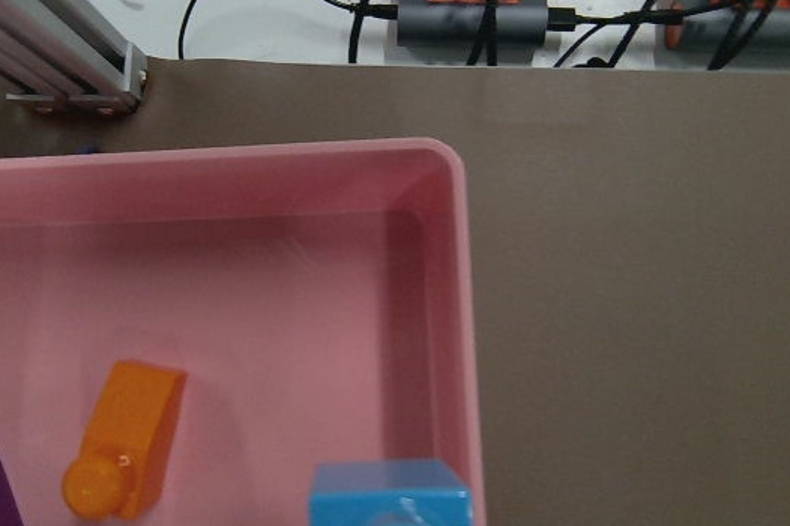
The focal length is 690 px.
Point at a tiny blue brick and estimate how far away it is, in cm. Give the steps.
Location: (391, 519)
Edges: (310, 522), (472, 522)
Span in the image = 472 - 310 = 162 px
True span ≈ 3.4 cm
Distance from the camera = focal length * true span / span in the image = 690 * 3.4 / 162 = 14.5 cm
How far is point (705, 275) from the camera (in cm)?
33.3
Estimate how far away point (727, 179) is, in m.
0.34
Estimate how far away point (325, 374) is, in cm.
34.2
